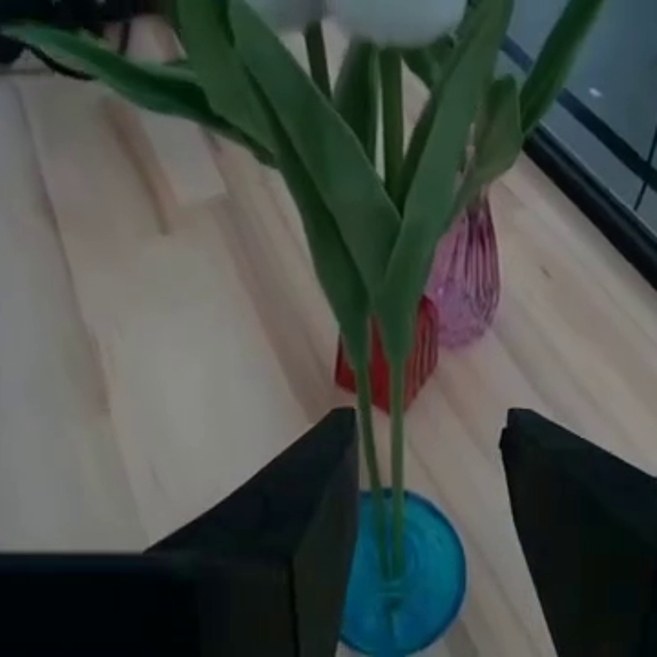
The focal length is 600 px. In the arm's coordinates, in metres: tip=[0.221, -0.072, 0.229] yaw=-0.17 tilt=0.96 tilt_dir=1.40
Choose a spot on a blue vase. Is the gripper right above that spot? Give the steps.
Blue vase: pixel (402, 610)
Where the gripper would land: (405, 619)
Gap right in the image: about -0.002 m
Gap up in the image: about 0.004 m
Image right, in the arm's axes = (cos(yaw), sin(yaw)) = (cos(-0.17), sin(-0.17)) = (0.986, -0.169)
Image up, in the arm's axes = (-sin(yaw), cos(yaw)) = (0.169, 0.986)
Move = gap right * image right + gap up * image up = -0.002 * (0.986, -0.169) + 0.004 * (0.169, 0.986) = (-0.001, 0.004) m
Target = tip + move = (0.221, -0.072) + (-0.001, 0.004) = (0.220, -0.068) m
Length of the move = sqrt((-0.001)^2 + 0.004^2) = 0.004 m
Lined up (within 0.02 m)? 0.004 < 0.02, so yes
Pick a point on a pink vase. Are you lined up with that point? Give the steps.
Pink vase: pixel (462, 289)
Where the gripper would land: (405, 619)
Gap right in the image: about 0.042 m
Gap up in the image: about 0.199 m
Image right, in the arm's axes = (cos(yaw), sin(yaw)) = (cos(-0.17), sin(-0.17)) = (0.986, -0.169)
Image up, in the arm's axes = (-sin(yaw), cos(yaw)) = (0.169, 0.986)
Move = gap right * image right + gap up * image up = 0.042 * (0.986, -0.169) + 0.199 * (0.169, 0.986) = (0.075, 0.189) m
Target = tip + move = (0.221, -0.072) + (0.075, 0.189) = (0.296, 0.117) m
Length of the move = sqrt(0.075^2 + 0.189^2) = 0.203 m
Lined up (within 0.02 m)? 0.203 >= 0.02, so no
